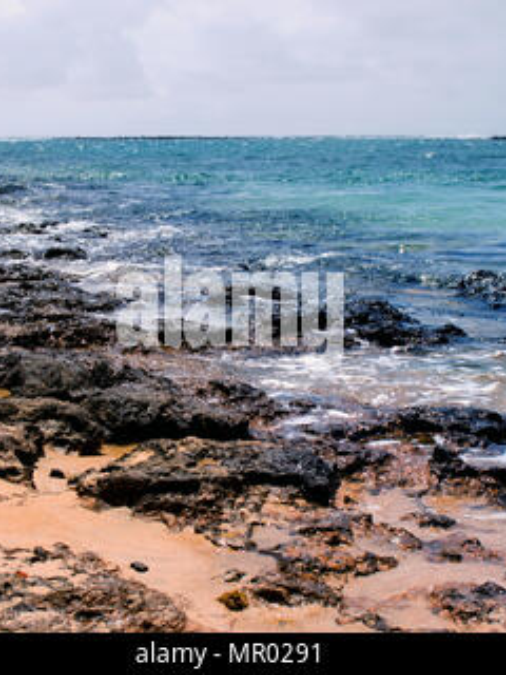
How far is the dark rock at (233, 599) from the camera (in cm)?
421.5
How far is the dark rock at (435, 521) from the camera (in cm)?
563.7
